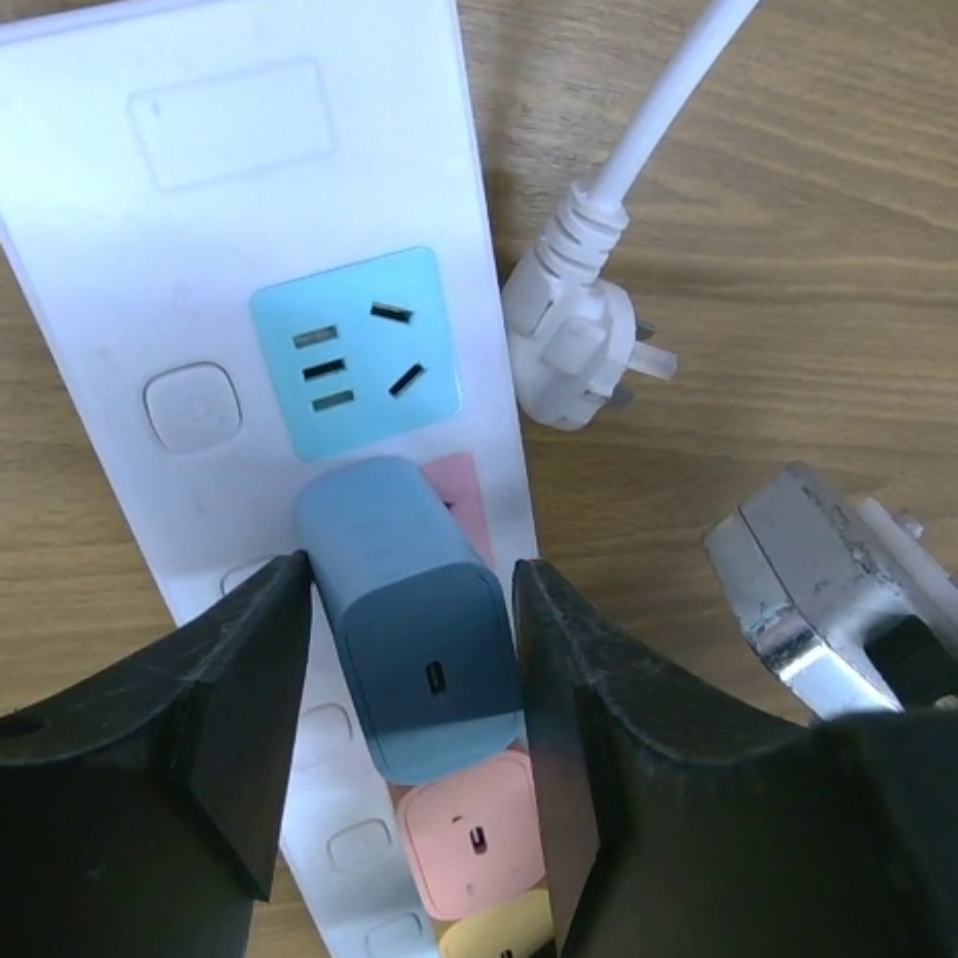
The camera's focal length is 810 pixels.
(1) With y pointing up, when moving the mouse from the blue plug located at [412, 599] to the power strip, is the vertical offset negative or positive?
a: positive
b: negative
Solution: a: positive
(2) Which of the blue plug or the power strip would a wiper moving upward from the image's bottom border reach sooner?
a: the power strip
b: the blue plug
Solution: b: the blue plug
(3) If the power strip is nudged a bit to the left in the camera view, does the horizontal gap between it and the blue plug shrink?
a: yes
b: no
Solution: b: no
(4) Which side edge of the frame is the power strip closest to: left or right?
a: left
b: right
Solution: a: left
